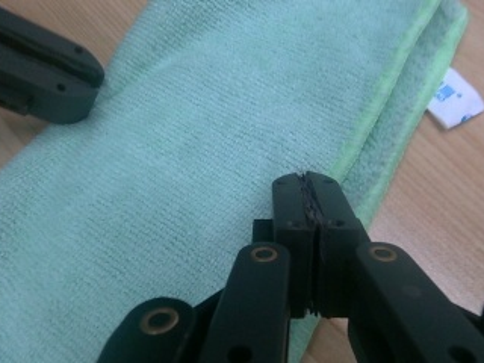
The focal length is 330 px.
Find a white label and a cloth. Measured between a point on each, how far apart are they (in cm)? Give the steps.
White label: pixel (456, 97), depth ≈ 13.2 cm
Cloth: pixel (180, 152), depth ≈ 11.1 cm
Gap in the image plane ≈ 10.8 cm
Depth gap = 13.2 − 11.1 = 2.1 cm
Straight-line distance = √(gap in the image plane² + depth gap²) = √(10.8² + 2.1²) = 11.0 cm
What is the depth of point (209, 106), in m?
0.119
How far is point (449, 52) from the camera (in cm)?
13.2
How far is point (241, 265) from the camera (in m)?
0.067
